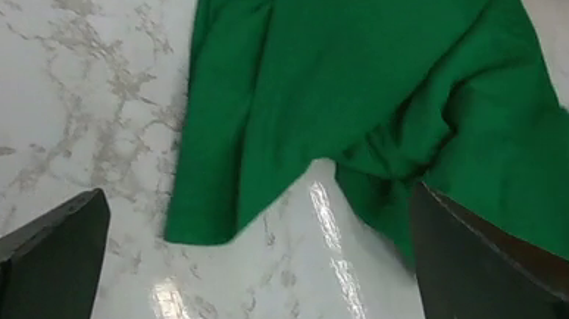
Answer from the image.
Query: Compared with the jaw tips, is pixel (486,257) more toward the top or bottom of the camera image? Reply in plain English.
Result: Pixel (486,257) is nearer the bottom of the camera image than the jaw tips.
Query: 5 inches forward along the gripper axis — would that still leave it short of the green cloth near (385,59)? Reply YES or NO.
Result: YES
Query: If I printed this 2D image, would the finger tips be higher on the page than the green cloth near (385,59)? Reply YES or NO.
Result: NO.
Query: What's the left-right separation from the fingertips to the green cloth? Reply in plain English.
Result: Maybe 4.3 inches right.
